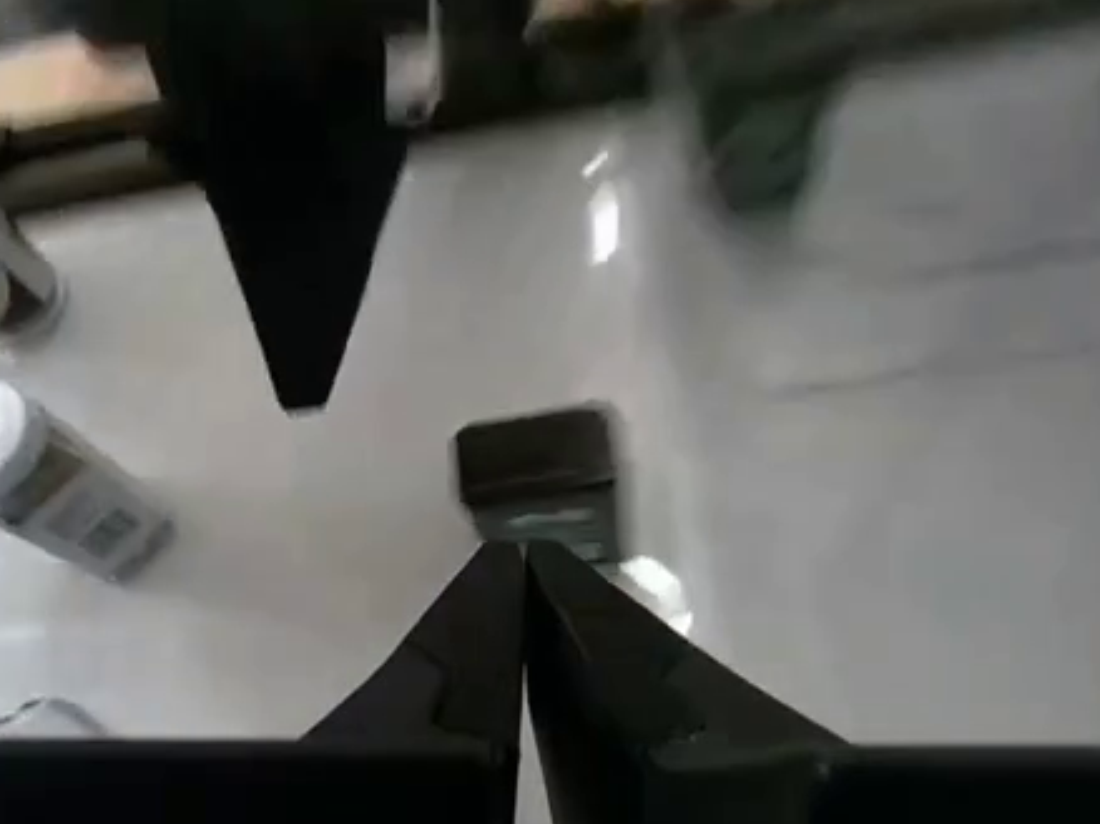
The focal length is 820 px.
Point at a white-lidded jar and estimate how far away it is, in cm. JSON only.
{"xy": [3, 455], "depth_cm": 30.1}
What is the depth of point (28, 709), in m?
0.366
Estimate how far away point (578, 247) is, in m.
0.417
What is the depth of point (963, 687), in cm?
29.3
